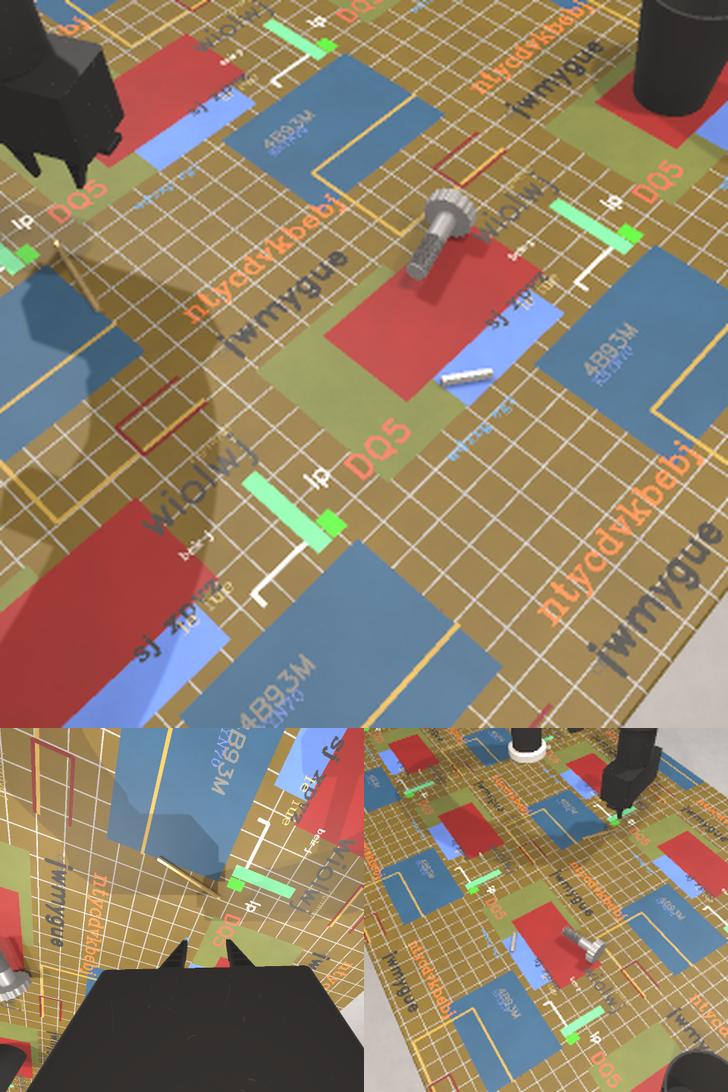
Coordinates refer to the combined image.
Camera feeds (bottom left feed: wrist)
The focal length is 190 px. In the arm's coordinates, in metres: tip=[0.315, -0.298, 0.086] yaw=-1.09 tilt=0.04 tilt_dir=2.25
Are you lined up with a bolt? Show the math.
Bolt: pixel (4, 975)
Spot straight below the gripper: (208, 909)
Offset right in the picture: about -0.251 m
Offset up in the picture: about -0.080 m
Picture right, in the arm's axes = (cos(yaw), sin(yaw)) = (cos(-1.09), sin(-1.09)) = (0.462, -0.887)
Picture up, in the arm's axes = (-sin(yaw), cos(yaw)) = (0.887, 0.462)
Move = offset right * picture right + offset up * picture up = -0.251 * (0.462, -0.887) + (-0.080) * (0.887, 0.462) = (-0.187, 0.186) m
Target = tip + move = (0.315, -0.298) + (-0.187, 0.186) = (0.128, -0.112) m
Distance to move = sqrt((-0.187)^2 + 0.186^2) = 0.264 m
Lined up (within 0.02 m)? 0.264 >= 0.02, so no
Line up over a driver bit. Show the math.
Driver bit: pixel (188, 878)
Spot straight below the gripper: (208, 909)
Offset right in the picture: about -0.019 m
Offset up in the picture: about 0.038 m
Picture right, in the arm's axes = (cos(yaw), sin(yaw)) = (cos(-1.09), sin(-1.09)) = (0.462, -0.887)
Picture up, in the arm's axes = (-sin(yaw), cos(yaw)) = (0.887, 0.462)
Move = offset right * picture right + offset up * picture up = -0.019 * (0.462, -0.887) + 0.038 * (0.887, 0.462) = (0.025, 0.034) m
Target = tip + move = (0.315, -0.298) + (0.025, 0.034) = (0.340, -0.264) m
Distance to move = sqrt(0.025^2 + 0.034^2) = 0.042 m
Already lined up (within 0.02 m)? 0.042 >= 0.02, so no
